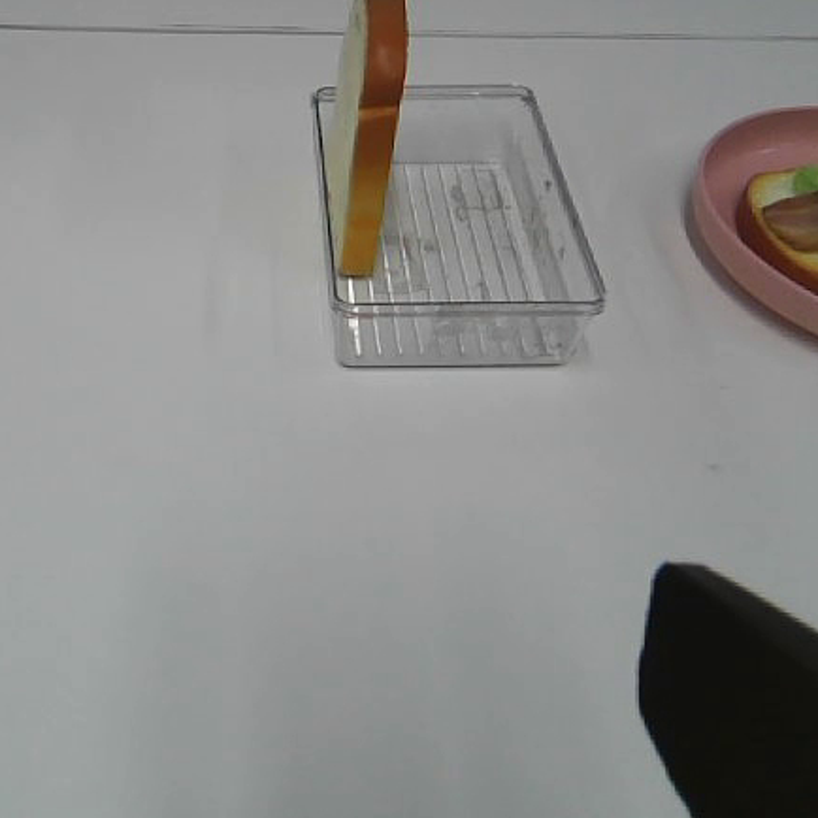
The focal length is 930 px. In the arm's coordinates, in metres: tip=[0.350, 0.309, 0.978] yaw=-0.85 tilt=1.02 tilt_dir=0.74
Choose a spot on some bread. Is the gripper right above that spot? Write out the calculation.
Bread: at (372, 65)
Where the gripper would land: below the picture
Gap right in the picture ≈ 0.042 m
Gap up in the picture ≈ 0.344 m
Picture right, in the arm's axes = (cos(yaw), sin(yaw)) = (cos(-0.85), sin(-0.85)) = (0.660, -0.751)
Picture up, in the arm's axes = (-sin(yaw), cos(yaw)) = (0.751, 0.660)
Move = gap right × picture right + gap up × picture up = 0.042 × (0.660, -0.751) + 0.344 × (0.751, 0.660) = (0.286, 0.195) m
Target = tip + move = (0.350, 0.309) + (0.286, 0.195) = (0.636, 0.504) m
Length of the move = √(0.286² + 0.195²) = 0.346 m
Lined up (within 0.02 m)? 0.346 ≥ 0.02, so no
